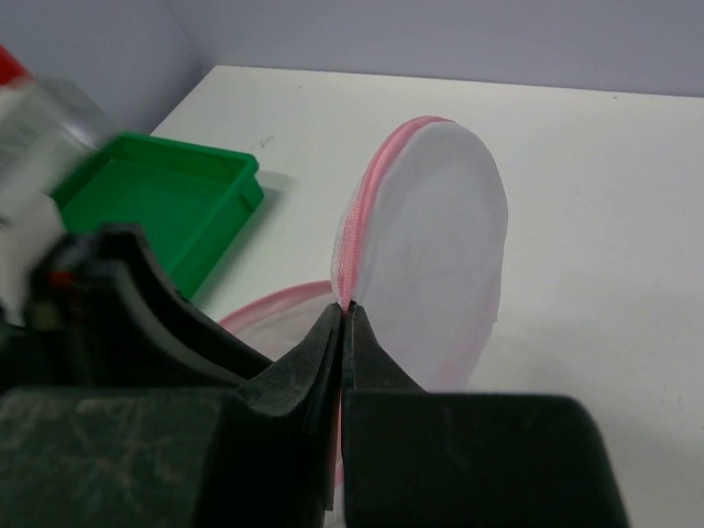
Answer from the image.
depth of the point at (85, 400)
around 3.4 centimeters

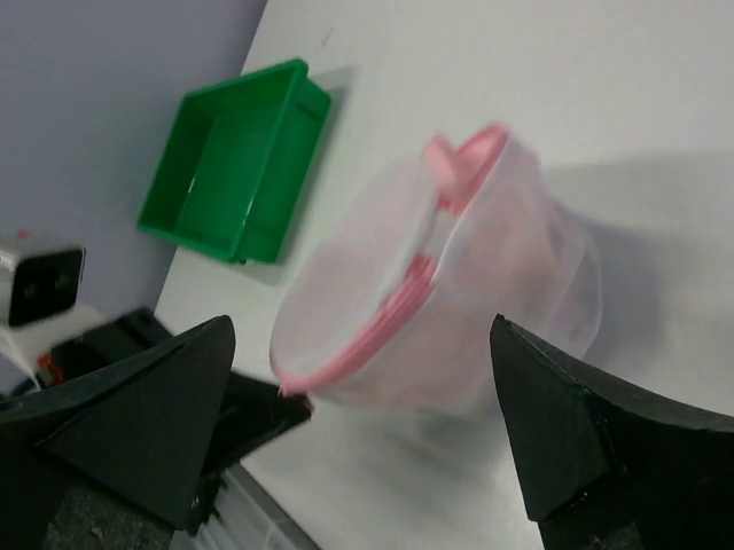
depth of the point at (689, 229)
around 25.2 centimeters

